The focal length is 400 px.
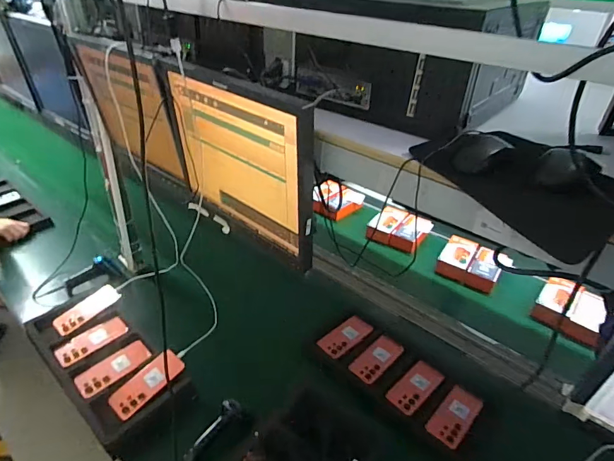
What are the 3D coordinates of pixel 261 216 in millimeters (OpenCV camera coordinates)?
(-90, -28, 785)

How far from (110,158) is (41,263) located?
1.863ft

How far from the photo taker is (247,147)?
27.82 inches

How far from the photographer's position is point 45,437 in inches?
61.34

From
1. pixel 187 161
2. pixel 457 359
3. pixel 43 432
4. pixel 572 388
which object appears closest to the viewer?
pixel 572 388

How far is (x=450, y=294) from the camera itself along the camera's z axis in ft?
4.818

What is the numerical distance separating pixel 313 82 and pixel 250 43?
0.614 feet

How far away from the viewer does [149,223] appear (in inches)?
52.95

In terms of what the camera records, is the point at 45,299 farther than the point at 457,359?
Yes

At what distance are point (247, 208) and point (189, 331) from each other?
0.569 m

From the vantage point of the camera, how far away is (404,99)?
630mm

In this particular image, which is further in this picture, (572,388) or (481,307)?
(481,307)

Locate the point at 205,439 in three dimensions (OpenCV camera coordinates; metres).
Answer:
(-0.221, 0.455, 0.865)

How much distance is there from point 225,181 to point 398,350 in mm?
691

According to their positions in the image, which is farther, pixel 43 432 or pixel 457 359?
pixel 43 432

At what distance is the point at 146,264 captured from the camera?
1.442 m

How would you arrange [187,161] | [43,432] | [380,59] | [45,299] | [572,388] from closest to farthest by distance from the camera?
1. [572,388]
2. [380,59]
3. [187,161]
4. [45,299]
5. [43,432]

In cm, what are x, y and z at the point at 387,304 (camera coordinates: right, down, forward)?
(27.3, 24.8, 134.2)

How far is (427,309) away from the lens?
4.269 ft

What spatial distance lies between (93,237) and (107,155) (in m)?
0.457

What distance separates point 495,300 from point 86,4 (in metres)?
1.539

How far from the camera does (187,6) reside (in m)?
0.641

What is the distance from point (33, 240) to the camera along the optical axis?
156.7 cm
